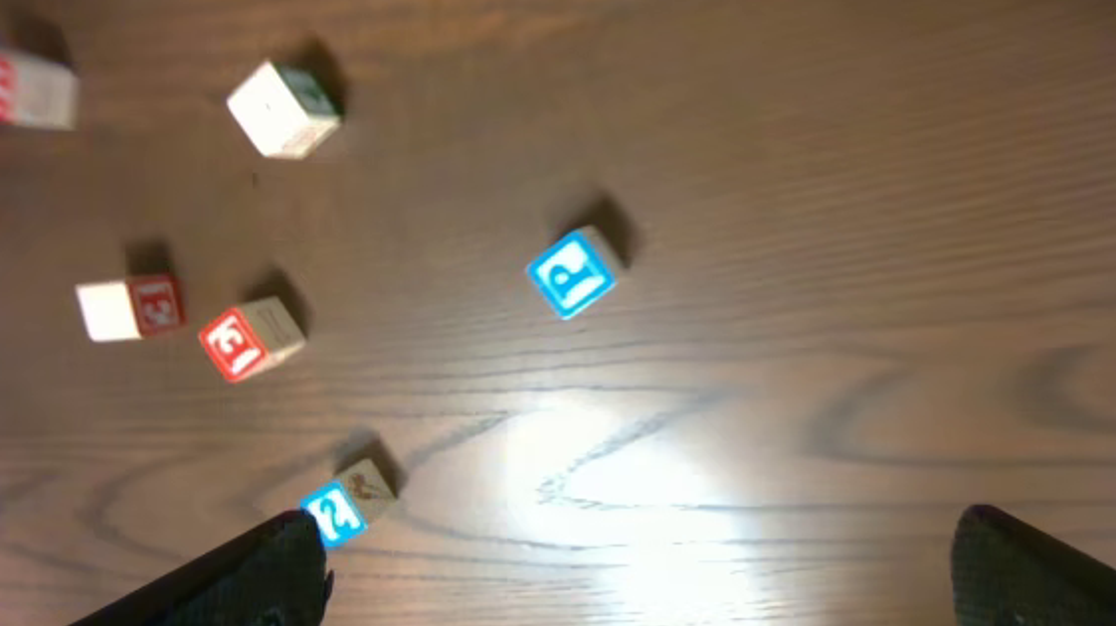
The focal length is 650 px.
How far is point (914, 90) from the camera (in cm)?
27.3
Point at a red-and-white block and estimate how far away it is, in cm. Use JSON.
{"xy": [34, 82], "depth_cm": 32.6}
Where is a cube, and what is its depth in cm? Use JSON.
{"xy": [132, 311], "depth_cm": 33.0}
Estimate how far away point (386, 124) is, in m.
0.316
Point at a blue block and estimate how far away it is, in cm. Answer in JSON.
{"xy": [341, 521], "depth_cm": 33.2}
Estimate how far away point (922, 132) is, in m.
0.276
